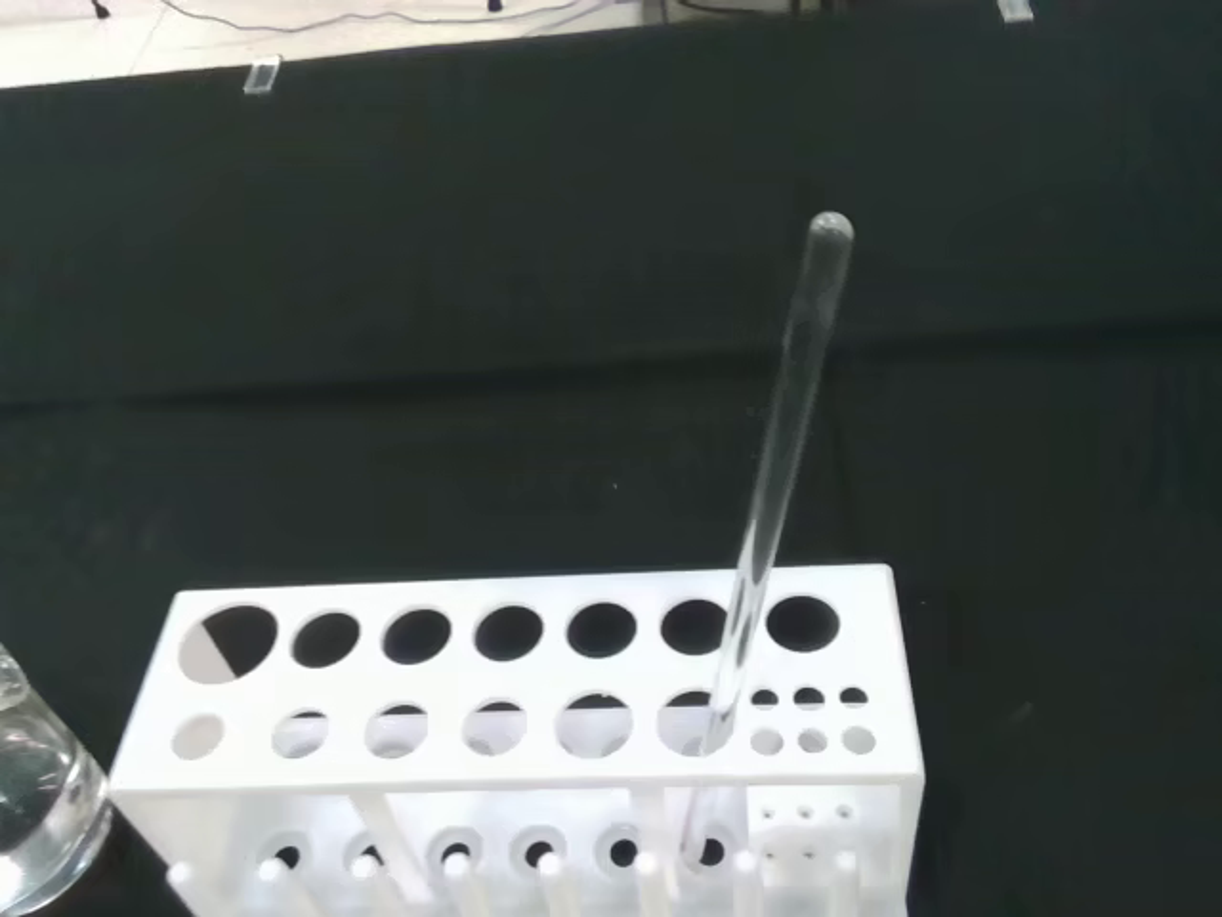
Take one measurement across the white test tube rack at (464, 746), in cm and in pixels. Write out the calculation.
Actual span ≈ 22.6 cm
Edge pixels: (123, 741), (917, 741)
Span in pixels = 917 − 123 = 794 px
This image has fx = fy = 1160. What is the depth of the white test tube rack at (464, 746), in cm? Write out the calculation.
Depth = focal length × actual span / span in pixels = 1160 × 22.6 / 794 = 33.0 cm
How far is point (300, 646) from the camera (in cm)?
36.7
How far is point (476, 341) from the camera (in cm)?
58.9
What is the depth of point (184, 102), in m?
0.788
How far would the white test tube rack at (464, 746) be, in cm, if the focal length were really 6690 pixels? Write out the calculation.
Depth = focal length × actual span / span in pixels = 6690 × 22.6 / 794 = 190.4 cm
